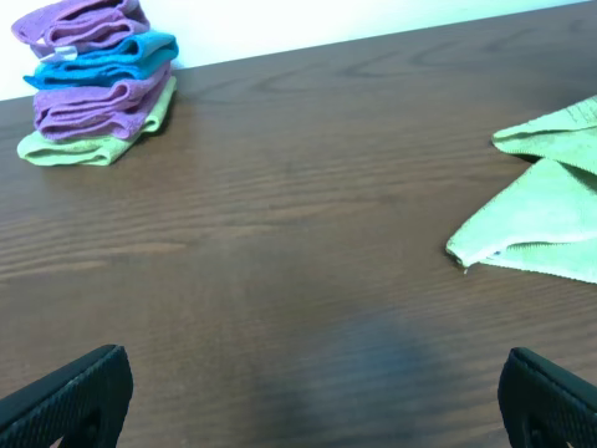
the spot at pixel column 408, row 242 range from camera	30 cm
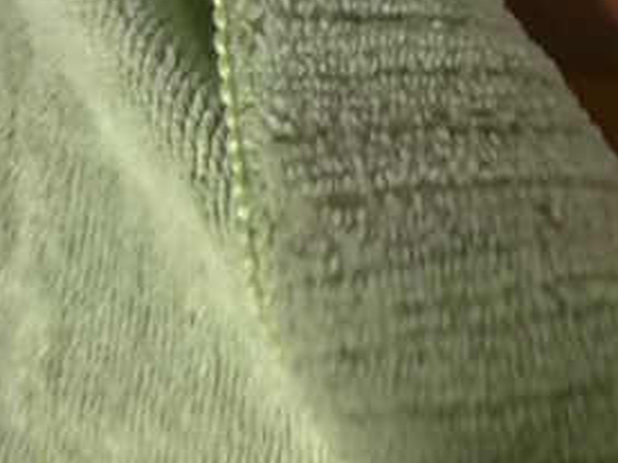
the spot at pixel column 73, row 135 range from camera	14 cm
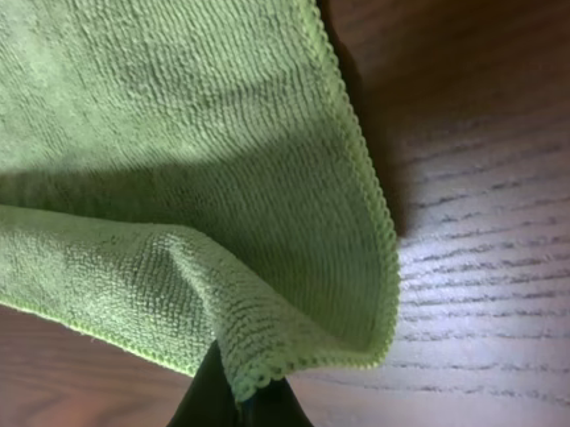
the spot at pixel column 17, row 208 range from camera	17 cm
